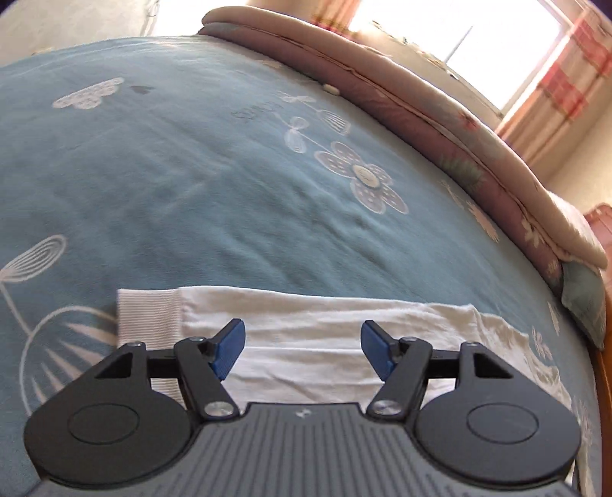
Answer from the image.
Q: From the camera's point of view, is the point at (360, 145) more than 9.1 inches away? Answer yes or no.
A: yes
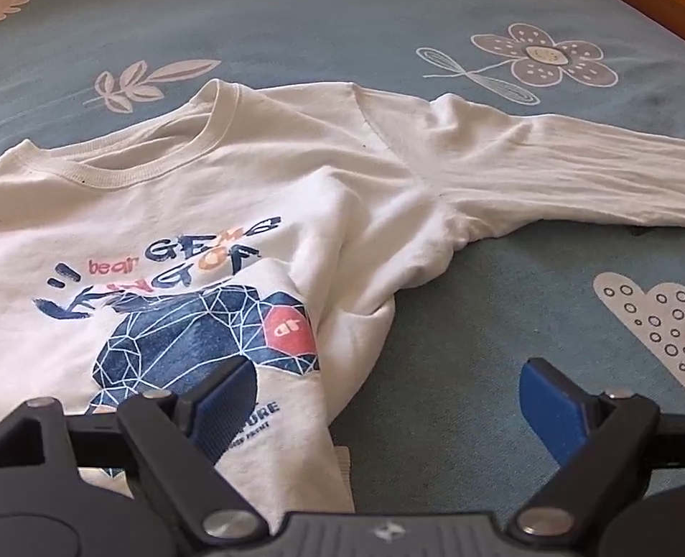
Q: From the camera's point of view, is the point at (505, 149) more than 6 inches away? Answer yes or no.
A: yes
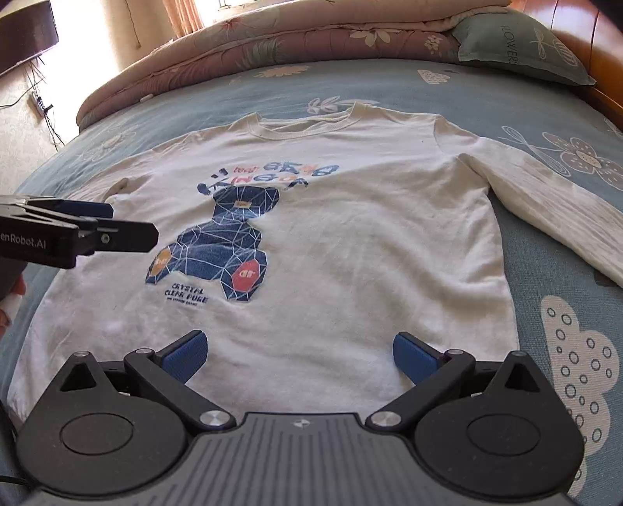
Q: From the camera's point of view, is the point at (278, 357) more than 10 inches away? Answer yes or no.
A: no
